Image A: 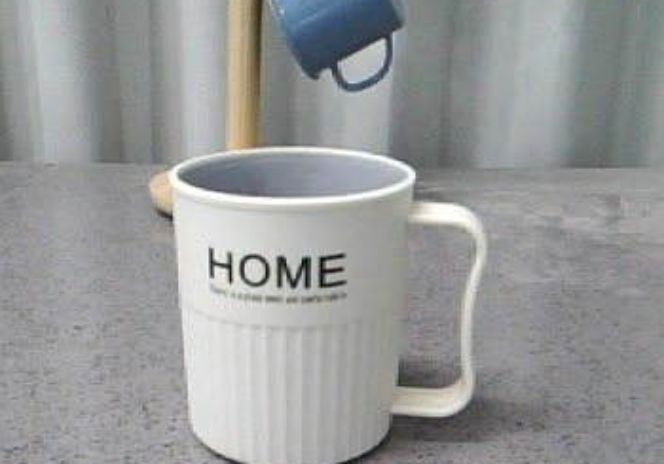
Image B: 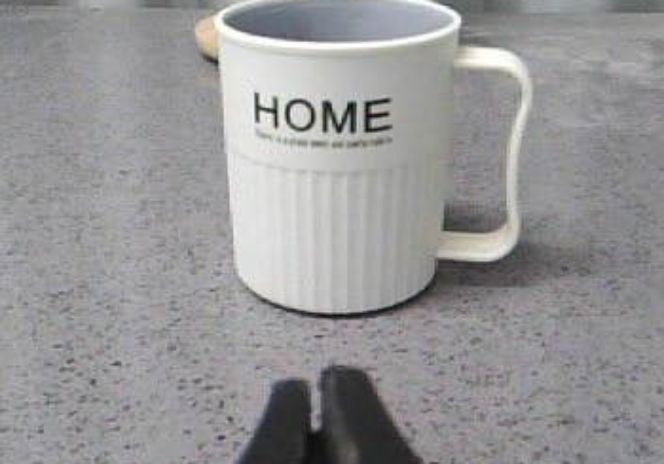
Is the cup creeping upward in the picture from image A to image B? yes
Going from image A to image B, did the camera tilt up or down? down
